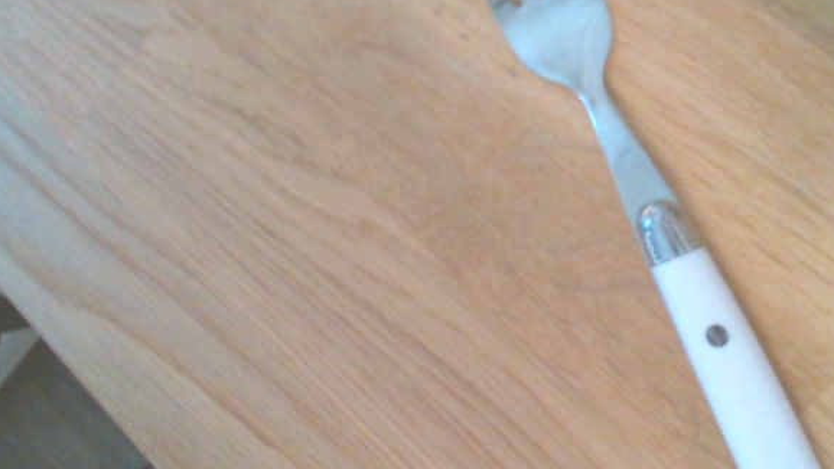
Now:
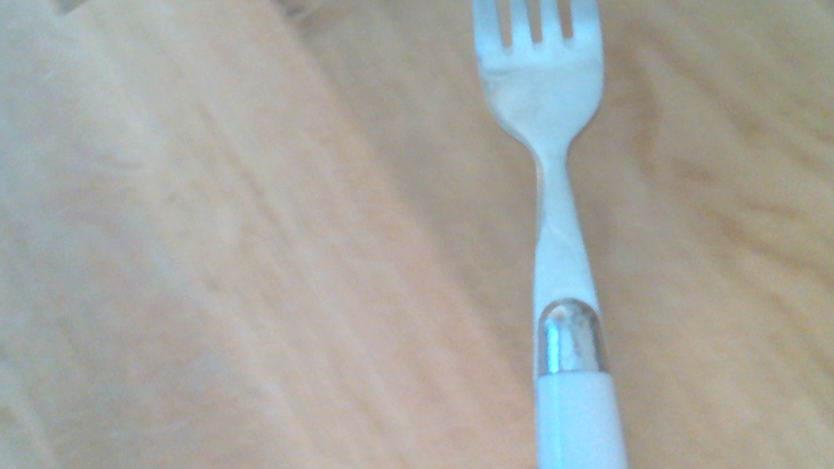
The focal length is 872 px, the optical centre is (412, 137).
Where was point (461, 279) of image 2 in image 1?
[753, 1]
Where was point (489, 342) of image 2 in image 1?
[800, 52]
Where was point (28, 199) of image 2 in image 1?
[304, 48]
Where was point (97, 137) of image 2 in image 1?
out of view
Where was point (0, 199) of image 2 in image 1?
[279, 55]
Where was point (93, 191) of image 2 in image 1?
[361, 23]
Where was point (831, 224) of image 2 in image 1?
out of view
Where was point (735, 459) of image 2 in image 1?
out of view
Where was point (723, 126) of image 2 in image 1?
out of view
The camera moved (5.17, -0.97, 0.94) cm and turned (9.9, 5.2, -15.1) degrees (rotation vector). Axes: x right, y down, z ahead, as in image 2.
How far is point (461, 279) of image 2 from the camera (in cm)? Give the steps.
Match in image 1: (753, 1)
Lens distortion: small
Without the rotation = (753, 1) rotated by (-9.9, -5.2, 15.1) degrees = (668, 233)
Shift in x = 668 - 461 = 207 px
Pixels from centre = 668 - 412 = 256 px
Depth = (focal length × move right - pixels from centre × move ahead) / shift = (872 × 5.17 - 256 × 0.94) / 207 = (4508.24 - 240.64) / 207 = 4267.6 / 207 = 20.6 cm
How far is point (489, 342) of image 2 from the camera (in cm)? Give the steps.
Match in image 1: (800, 52)
Lens distortion: small
Without the rotation = (800, 52) rotated by (-9.9, -5.2, 15.1) degrees = (701, 293)
Shift in x = 701 - 489 = 212 px
Pixels from centre = 701 - 412 = 289 px
Depth = (focal length × move right - pixels from centre × move ahead) / shift = (872 × 5.17 - 289 × 0.94) / 212 = (4508.24 - 271.66) / 212 = 4236.58 / 212 = 20.0 cm
